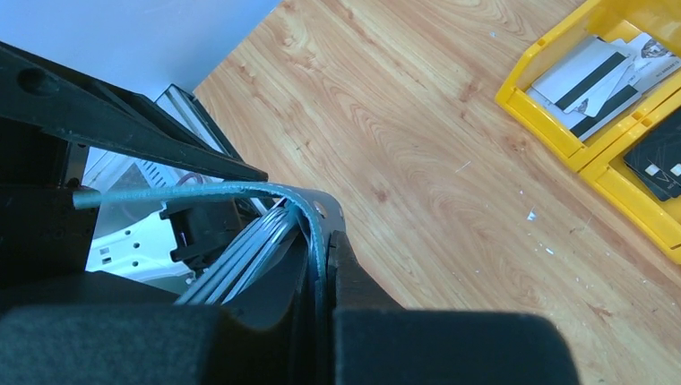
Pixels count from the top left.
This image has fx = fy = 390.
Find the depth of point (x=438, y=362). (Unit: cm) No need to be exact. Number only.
3
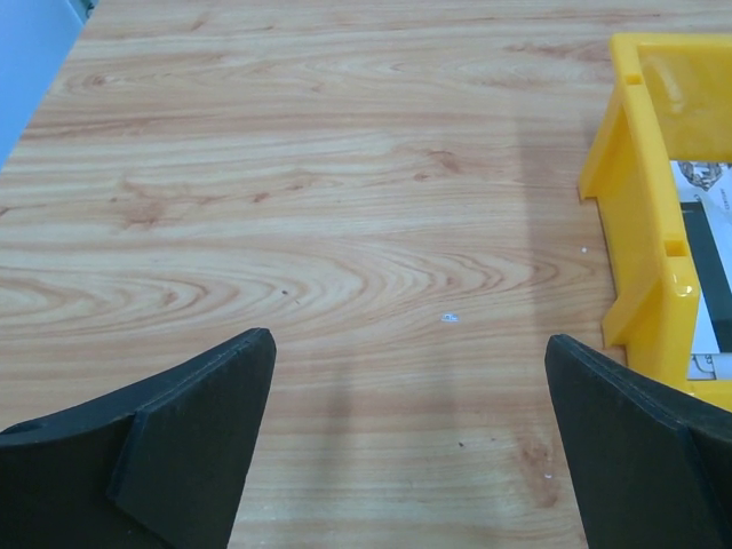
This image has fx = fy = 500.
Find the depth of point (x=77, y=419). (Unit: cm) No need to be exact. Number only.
9
